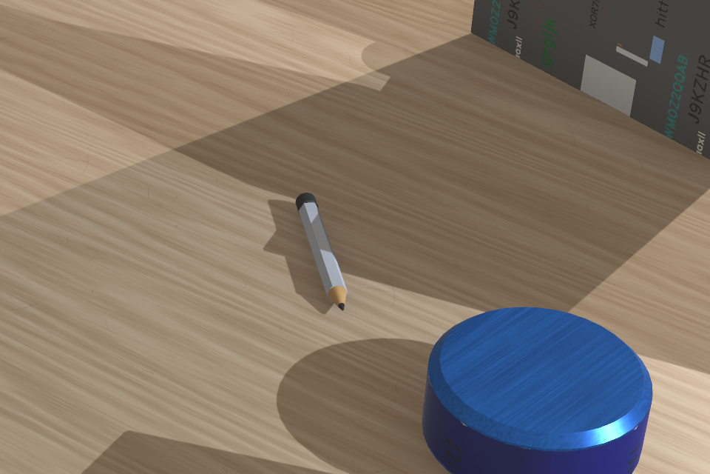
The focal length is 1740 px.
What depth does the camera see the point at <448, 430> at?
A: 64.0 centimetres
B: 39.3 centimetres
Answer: A
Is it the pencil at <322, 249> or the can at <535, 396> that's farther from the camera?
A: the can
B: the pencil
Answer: B
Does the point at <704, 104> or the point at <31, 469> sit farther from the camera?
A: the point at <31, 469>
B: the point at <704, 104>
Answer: B
